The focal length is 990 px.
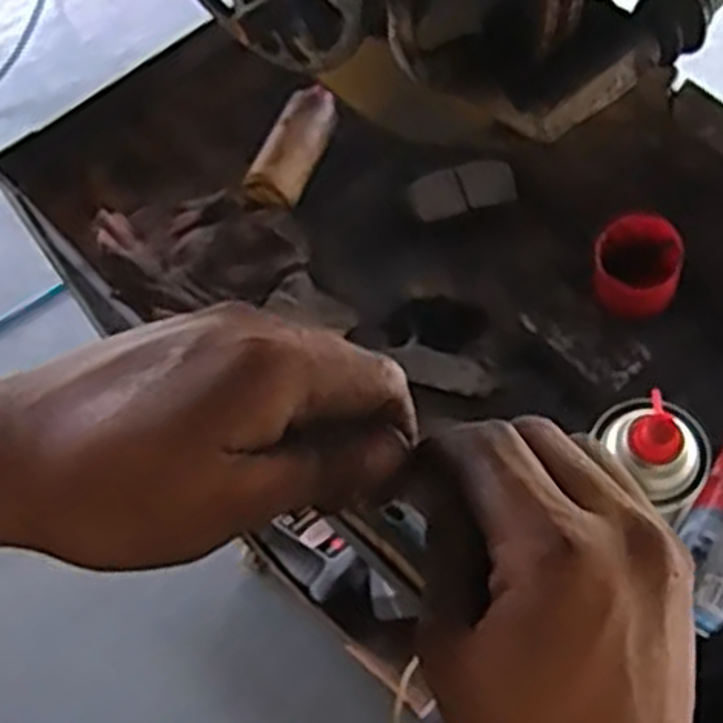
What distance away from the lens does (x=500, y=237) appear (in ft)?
2.717

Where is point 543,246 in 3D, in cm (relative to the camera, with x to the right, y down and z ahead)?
(15.3, -9.2, 82.7)

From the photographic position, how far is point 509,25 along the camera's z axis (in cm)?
36.0

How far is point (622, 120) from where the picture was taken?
2.695 feet

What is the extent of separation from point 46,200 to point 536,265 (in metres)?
0.394

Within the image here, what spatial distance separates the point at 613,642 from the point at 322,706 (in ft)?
3.785

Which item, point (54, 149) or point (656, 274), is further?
point (54, 149)

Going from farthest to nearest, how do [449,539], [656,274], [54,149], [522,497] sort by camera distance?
[54,149]
[656,274]
[449,539]
[522,497]

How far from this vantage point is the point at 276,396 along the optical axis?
296 mm

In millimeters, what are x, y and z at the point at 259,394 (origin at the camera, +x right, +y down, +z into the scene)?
(-28, 11, 294)

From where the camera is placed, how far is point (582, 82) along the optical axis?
0.354 meters

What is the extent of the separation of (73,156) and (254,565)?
32.43 inches

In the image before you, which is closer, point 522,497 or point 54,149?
point 522,497

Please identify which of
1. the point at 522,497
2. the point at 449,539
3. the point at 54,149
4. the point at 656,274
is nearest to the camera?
the point at 522,497

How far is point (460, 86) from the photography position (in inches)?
14.30

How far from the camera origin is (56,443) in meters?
0.289

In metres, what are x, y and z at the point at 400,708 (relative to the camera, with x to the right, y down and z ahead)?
(0.051, 0.459, 1.269)

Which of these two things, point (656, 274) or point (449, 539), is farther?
point (656, 274)

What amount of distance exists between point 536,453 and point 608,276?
1.568 feet

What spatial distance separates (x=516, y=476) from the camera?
27.8 centimetres

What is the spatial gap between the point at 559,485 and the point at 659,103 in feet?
2.017

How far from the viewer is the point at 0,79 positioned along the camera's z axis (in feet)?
6.576

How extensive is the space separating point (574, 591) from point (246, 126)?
0.707m
